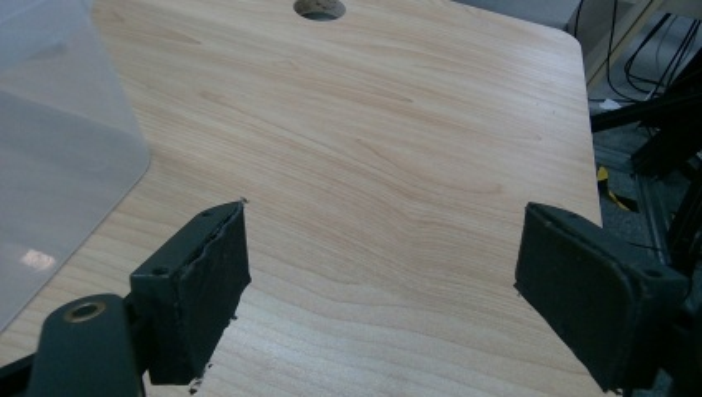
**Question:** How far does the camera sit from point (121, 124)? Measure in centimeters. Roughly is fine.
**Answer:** 18 cm.

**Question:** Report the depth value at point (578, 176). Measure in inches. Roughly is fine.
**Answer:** 9 in.

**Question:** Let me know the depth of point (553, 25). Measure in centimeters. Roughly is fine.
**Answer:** 156 cm.

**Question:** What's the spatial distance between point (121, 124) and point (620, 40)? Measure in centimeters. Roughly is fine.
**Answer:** 142 cm.

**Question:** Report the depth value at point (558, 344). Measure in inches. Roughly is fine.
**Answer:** 7 in.

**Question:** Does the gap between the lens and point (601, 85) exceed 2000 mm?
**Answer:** No.

